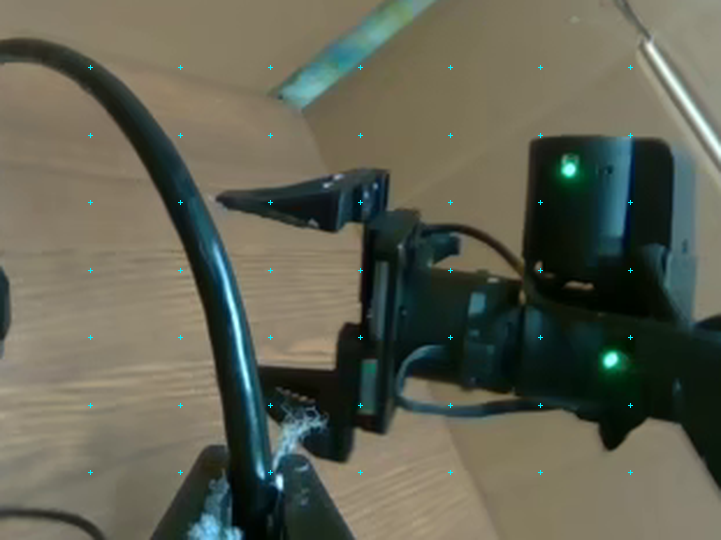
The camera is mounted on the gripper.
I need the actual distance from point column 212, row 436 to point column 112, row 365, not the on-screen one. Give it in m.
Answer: About 0.117 metres.
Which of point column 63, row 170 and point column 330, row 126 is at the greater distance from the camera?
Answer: Point column 330, row 126.
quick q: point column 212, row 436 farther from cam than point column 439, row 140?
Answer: No.
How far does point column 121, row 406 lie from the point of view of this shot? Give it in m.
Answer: About 0.628 metres.
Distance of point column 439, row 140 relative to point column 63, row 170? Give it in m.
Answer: About 0.512 metres.
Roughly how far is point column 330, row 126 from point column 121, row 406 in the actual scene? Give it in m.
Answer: About 0.608 metres.
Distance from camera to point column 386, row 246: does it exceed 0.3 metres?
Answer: Yes.
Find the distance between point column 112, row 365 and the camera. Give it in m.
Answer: About 0.640 metres.
